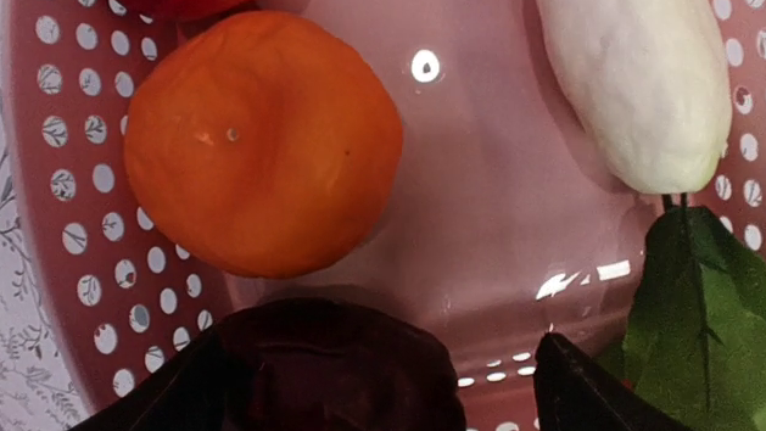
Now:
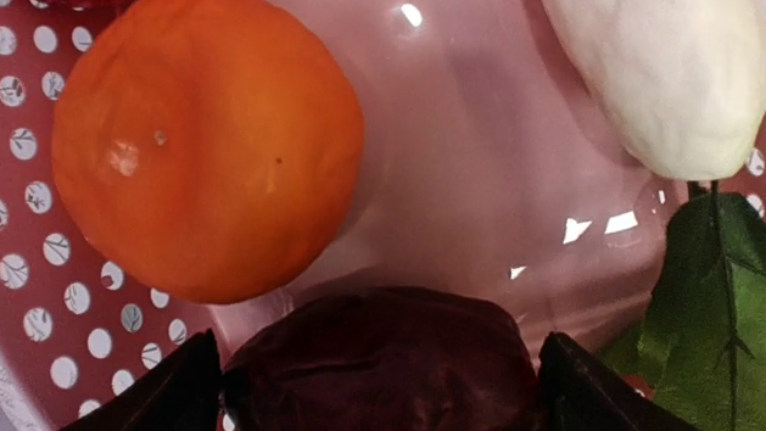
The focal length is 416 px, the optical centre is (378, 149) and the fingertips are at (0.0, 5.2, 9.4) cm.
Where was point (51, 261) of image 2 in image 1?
[106, 237]
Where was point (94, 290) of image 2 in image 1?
[139, 270]
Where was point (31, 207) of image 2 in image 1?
[96, 186]
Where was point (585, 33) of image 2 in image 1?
[578, 73]
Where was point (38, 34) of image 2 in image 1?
[114, 37]
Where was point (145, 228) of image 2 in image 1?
[214, 208]
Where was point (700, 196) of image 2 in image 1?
[672, 209]
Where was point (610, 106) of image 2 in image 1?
[597, 133]
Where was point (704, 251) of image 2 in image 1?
[677, 255]
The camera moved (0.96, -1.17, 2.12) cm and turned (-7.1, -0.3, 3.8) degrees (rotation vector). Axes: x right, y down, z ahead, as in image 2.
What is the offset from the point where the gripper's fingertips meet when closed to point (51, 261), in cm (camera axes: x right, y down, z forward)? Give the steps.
In image 1: (106, 237)
Lens distortion: too large to triangulate
Depth by eye ≈ 8.4 cm
Right of the camera ≈ -8.7 cm
Down from the camera ≈ 3.0 cm
Offset = (right, down, depth) − fingertips = (-8.7, 3.0, 8.4) − (0.0, 5.2, 9.4) = (-8.7, -2.2, -1.0) cm
Between the fingers? no
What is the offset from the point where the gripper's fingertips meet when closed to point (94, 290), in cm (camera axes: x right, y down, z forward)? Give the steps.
In image 1: (139, 270)
Lens distortion: too large to triangulate
Depth by eye ≈ 9.5 cm
Right of the camera ≈ -8.2 cm
Down from the camera ≈ 4.0 cm
Offset = (right, down, depth) − fingertips = (-8.2, 4.0, 9.5) − (0.0, 5.2, 9.4) = (-8.2, -1.2, 0.1) cm
Between the fingers? no
